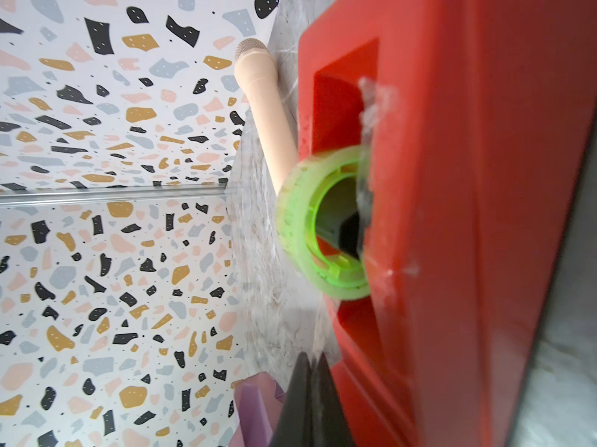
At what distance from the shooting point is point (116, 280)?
0.76 meters

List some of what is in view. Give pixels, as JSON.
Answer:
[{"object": "green tape roll", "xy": [322, 240]}]

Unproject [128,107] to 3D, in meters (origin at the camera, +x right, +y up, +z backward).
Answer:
(-0.306, 0.197, -0.469)

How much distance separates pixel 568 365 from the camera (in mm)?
75

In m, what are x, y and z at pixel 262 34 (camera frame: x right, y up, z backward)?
(-0.050, 0.255, -0.361)

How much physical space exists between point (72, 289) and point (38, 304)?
0.07 meters

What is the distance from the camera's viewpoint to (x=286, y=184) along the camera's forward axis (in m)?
0.08

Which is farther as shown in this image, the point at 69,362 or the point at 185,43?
the point at 69,362

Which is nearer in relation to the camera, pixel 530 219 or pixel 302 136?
pixel 530 219

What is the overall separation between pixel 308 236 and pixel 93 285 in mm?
899

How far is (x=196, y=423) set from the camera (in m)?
0.76

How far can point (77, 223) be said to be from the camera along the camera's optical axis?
750 mm

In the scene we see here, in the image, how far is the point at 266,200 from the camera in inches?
15.48

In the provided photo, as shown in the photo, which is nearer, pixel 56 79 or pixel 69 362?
pixel 56 79

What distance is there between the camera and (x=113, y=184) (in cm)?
75.1

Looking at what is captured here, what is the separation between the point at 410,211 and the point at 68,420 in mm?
987

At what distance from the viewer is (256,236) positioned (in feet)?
1.56

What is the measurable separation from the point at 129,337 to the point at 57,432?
234 mm
